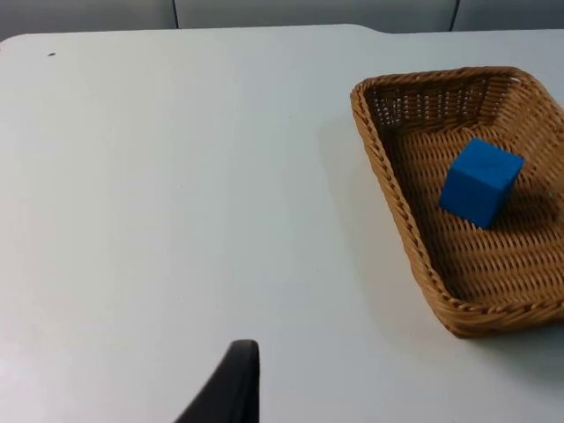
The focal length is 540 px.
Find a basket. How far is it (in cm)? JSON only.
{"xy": [490, 281], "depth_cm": 46.4}
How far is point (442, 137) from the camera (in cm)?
58.8
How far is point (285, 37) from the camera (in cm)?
74.3
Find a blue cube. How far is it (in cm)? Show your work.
Position in the image: (485, 171)
Edge pixels: (461, 216), (496, 147)
Span in the image = sqrt((496 - 461)**2 + (216 - 147)**2) = 77 px
True span ~ 6.9 cm
Depth = focal length * true span / span in the image = 540 * 6.9 / 77 = 48.4 cm
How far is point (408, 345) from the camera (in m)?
0.432
